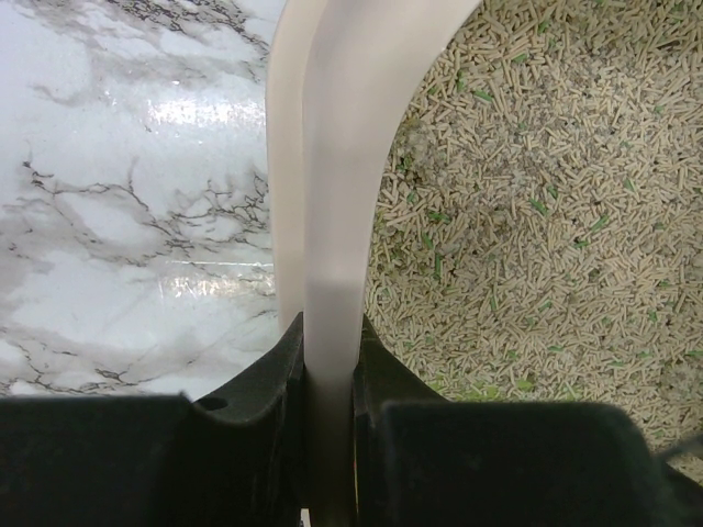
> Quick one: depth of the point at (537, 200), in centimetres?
21.8 centimetres
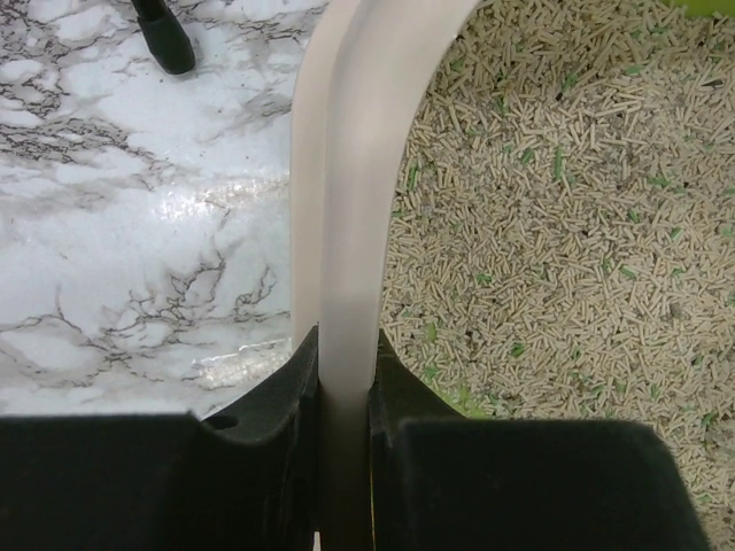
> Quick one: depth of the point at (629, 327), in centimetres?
23.1 centimetres
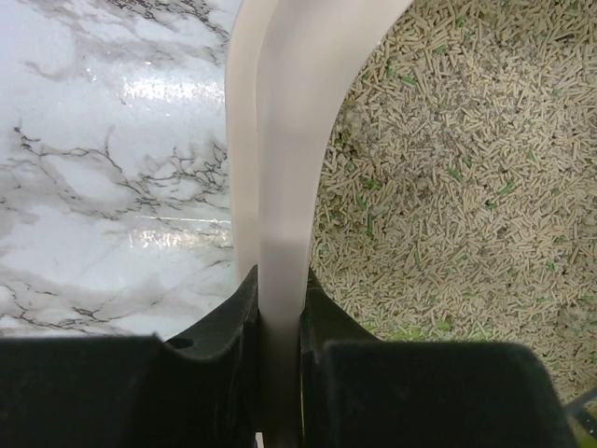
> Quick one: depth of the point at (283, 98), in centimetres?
8.8 centimetres
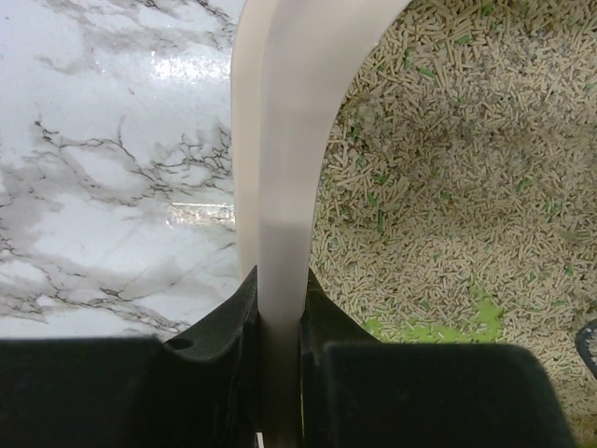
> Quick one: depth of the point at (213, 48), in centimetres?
21.1 centimetres
